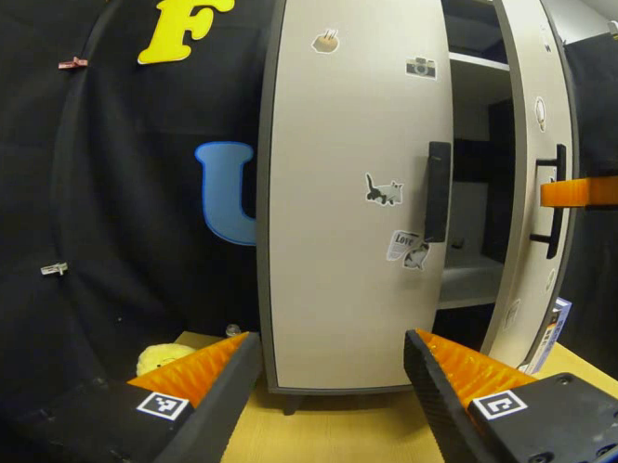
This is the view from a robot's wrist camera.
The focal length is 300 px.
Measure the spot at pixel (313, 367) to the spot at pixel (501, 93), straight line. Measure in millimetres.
725 mm
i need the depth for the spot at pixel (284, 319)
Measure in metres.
0.445 m
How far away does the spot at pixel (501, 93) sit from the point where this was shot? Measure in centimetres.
47.3 cm
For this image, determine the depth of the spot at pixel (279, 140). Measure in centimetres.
37.5 cm
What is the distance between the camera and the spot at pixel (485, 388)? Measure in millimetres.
84 mm
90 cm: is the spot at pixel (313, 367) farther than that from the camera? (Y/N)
N
